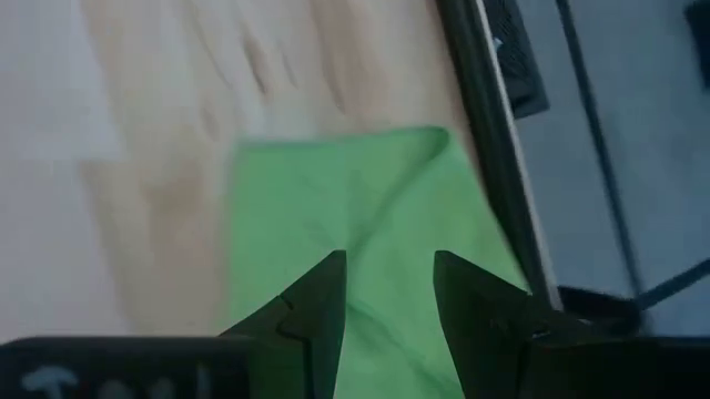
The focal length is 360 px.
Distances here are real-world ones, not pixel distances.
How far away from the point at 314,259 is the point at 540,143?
1457mm

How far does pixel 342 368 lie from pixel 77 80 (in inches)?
8.49

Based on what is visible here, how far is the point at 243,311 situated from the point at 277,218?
5.5 cm

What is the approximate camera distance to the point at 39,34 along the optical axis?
0.590 feet

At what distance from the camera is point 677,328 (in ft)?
5.383

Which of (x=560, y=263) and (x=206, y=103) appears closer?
(x=206, y=103)

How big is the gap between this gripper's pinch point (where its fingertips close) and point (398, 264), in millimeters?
127

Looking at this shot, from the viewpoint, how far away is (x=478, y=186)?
25.9 cm

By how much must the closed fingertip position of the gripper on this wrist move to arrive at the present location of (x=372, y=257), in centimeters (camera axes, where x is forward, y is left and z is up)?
(11.8, 0.1, -1.7)

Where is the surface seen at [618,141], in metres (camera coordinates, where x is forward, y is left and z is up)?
(1.599, -1.174, 0.271)

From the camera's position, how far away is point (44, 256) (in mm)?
175

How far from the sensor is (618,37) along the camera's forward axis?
166.2 centimetres

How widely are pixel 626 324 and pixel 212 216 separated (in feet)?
0.999

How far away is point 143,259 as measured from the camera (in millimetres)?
190

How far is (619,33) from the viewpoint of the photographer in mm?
1667

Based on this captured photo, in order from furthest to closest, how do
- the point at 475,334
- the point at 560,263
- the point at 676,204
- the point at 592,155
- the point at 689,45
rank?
the point at 689,45 > the point at 676,204 > the point at 592,155 > the point at 560,263 > the point at 475,334

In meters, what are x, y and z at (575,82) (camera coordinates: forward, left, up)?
(1.534, -0.939, 0.513)

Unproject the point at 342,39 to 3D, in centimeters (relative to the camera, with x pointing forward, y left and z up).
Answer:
(24.0, 1.0, 10.9)

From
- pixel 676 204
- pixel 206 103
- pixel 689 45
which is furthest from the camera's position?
pixel 689 45

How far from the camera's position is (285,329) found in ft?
0.198

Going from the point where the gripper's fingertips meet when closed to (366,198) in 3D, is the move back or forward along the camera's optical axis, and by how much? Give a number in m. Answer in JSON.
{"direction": "forward", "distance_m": 0.124}

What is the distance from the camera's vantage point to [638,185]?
1623 millimetres

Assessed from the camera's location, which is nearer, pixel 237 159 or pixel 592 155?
pixel 237 159

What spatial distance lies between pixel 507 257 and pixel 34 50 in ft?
0.999

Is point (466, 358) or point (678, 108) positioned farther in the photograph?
point (678, 108)

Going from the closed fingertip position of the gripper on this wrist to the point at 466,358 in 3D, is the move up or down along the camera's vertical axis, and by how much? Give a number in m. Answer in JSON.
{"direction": "down", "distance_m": 0.017}

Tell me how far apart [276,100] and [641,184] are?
6.410 ft
